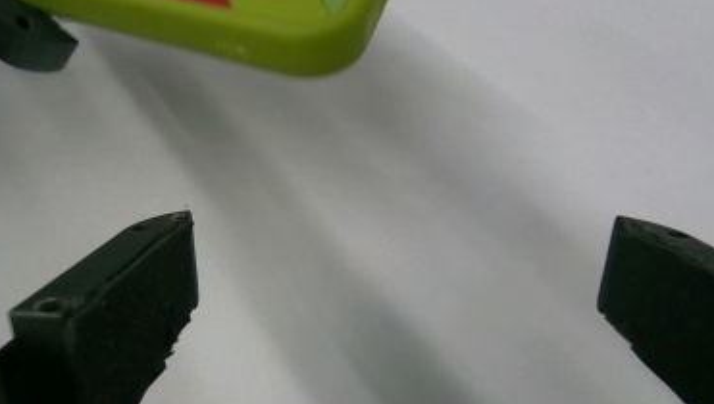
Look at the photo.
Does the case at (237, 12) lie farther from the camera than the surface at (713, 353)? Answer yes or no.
Yes
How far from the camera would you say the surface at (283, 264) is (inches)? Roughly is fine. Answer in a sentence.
The range from the camera to the surface at (283, 264) is 7 in.
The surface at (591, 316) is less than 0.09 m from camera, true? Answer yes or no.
No
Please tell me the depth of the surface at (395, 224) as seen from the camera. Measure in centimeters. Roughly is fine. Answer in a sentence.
In camera coordinates, the surface at (395, 224) has a depth of 18 cm.
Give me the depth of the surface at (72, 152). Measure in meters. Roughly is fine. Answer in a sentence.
The surface at (72, 152) appears at a camera distance of 0.21 m.
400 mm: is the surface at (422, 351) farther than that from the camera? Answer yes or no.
No
